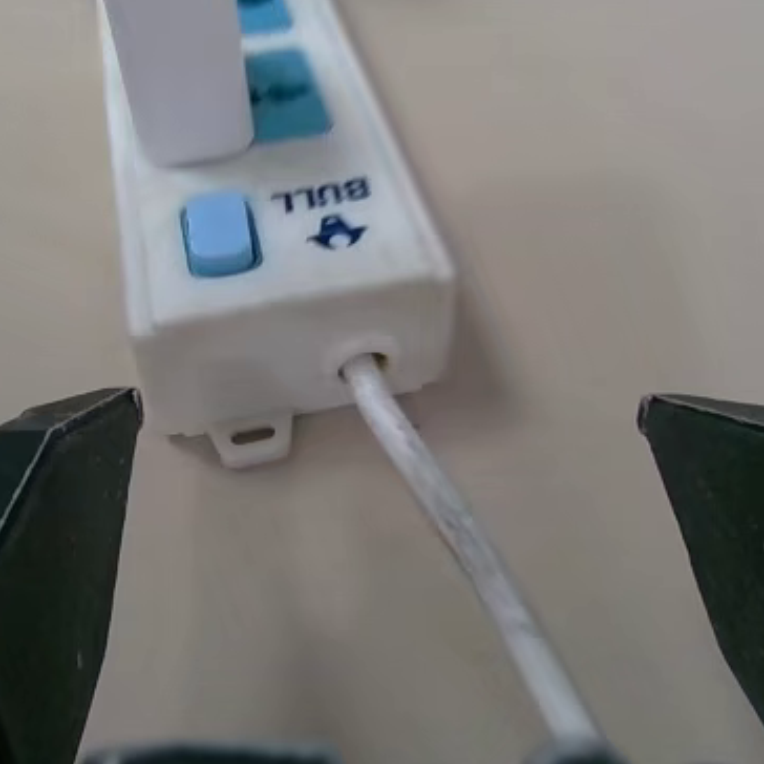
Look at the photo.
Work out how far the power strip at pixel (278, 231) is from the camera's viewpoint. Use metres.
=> 0.142 m
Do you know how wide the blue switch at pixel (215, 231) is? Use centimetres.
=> 1.2 cm
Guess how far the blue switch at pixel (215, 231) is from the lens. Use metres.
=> 0.138 m
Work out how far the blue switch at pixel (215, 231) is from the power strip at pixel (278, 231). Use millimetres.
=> 11 mm
